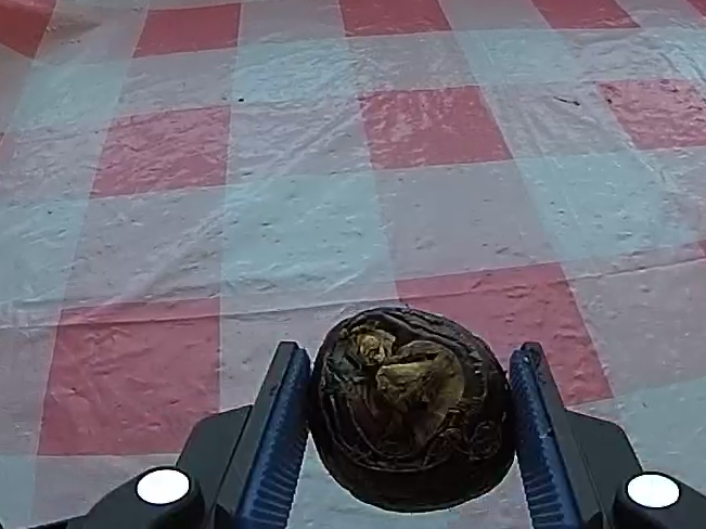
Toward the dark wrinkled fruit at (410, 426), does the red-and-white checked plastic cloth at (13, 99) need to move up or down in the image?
down
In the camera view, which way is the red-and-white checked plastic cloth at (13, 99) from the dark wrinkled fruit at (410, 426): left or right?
left
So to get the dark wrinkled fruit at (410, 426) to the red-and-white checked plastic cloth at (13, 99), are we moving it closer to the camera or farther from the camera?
farther
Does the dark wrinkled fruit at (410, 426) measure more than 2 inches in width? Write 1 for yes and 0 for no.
0
